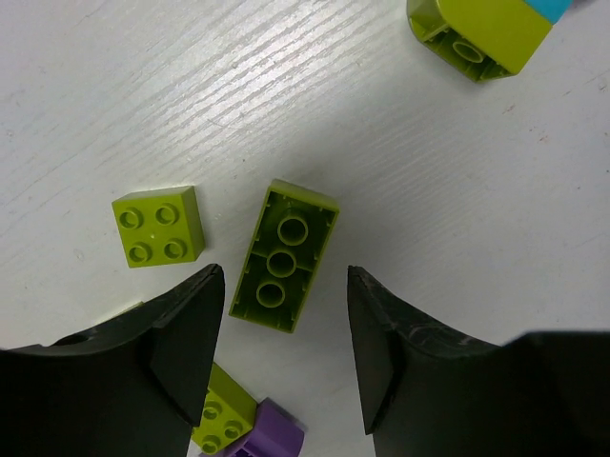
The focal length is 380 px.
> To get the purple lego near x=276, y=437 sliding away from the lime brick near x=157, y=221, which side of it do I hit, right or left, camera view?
left
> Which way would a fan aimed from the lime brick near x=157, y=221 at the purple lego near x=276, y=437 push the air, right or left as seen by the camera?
right
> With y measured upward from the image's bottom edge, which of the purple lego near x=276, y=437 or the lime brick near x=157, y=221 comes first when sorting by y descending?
the lime brick
